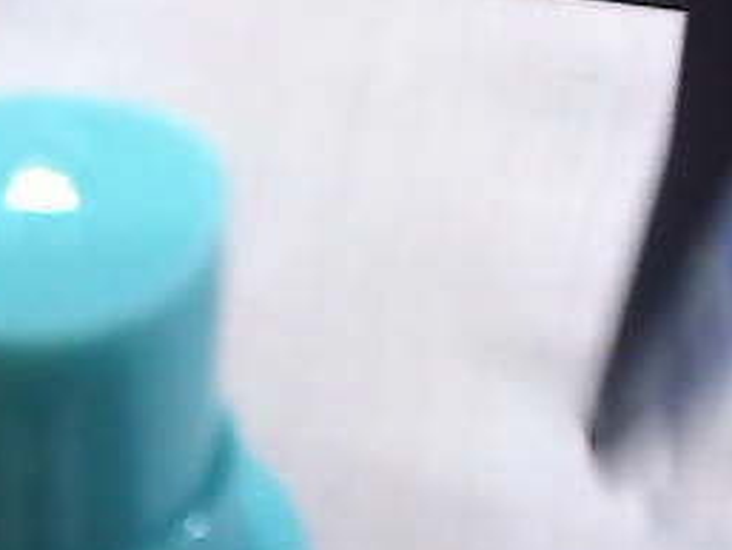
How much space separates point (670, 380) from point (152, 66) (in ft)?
0.644

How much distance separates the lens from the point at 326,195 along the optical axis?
27.3 centimetres

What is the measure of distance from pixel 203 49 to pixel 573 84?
94 millimetres

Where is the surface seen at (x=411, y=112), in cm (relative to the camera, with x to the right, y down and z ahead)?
(1.1, -3.9, 31.0)

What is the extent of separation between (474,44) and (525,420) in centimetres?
14.8

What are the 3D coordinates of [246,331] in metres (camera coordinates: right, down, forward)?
(-0.021, 0.010, 0.231)

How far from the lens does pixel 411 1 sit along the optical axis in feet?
1.194

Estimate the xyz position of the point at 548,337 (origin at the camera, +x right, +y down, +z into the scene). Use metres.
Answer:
(0.034, 0.012, 0.247)

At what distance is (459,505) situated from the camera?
0.206 meters

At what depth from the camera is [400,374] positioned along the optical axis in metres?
0.229

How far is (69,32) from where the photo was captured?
31.5cm

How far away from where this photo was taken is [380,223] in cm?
26.8

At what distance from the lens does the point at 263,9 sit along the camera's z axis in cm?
34.4

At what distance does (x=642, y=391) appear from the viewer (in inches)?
5.40

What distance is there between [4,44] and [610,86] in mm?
152

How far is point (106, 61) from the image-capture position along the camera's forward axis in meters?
0.307

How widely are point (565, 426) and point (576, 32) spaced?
0.542ft
